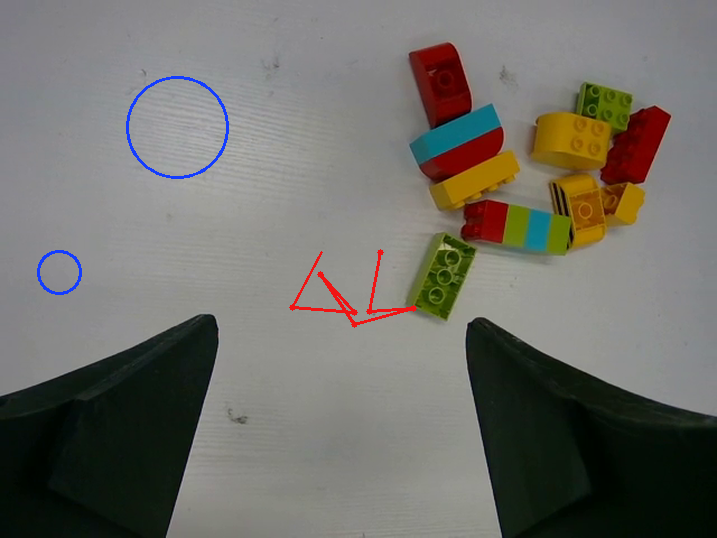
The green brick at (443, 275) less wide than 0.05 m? yes
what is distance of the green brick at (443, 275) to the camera 0.351 m
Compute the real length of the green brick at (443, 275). 0.063 m
